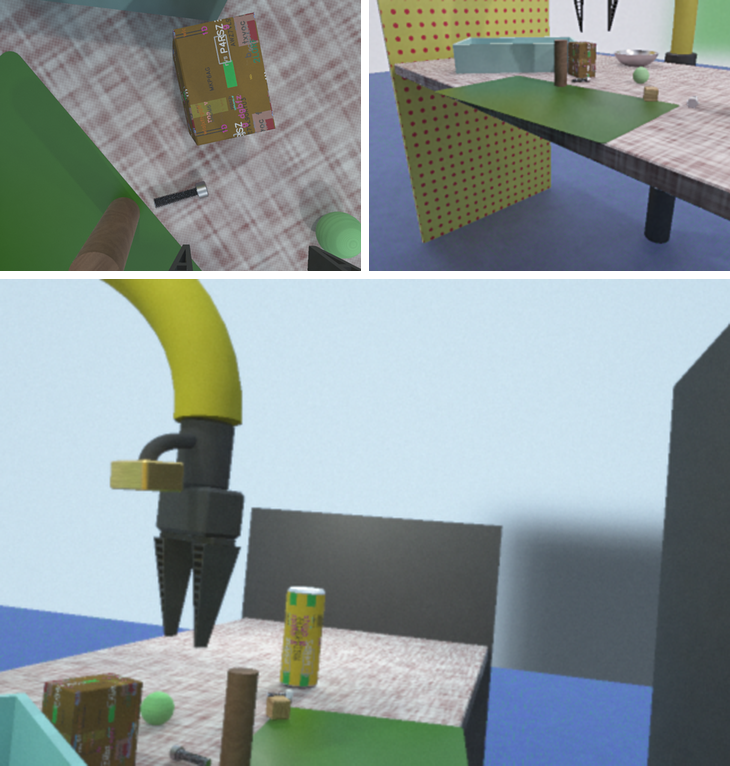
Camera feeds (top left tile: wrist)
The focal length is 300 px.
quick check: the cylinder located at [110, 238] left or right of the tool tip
Left
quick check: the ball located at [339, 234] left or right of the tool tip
Right
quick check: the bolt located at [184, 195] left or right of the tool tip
Left
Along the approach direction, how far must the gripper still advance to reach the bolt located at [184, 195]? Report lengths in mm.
About 93 millimetres
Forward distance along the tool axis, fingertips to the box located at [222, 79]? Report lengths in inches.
About 1.1 inches
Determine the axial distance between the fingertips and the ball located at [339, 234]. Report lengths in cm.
About 7.3 centimetres
